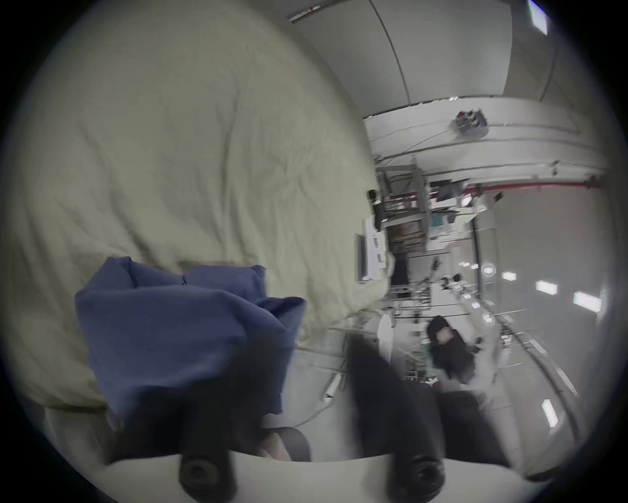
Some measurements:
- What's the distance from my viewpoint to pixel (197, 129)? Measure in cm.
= 16.6
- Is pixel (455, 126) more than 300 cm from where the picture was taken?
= no
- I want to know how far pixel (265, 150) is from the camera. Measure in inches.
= 10.5
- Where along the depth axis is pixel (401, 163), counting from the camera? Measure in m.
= 2.032
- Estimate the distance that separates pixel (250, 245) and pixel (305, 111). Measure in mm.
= 385
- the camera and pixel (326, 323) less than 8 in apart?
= no
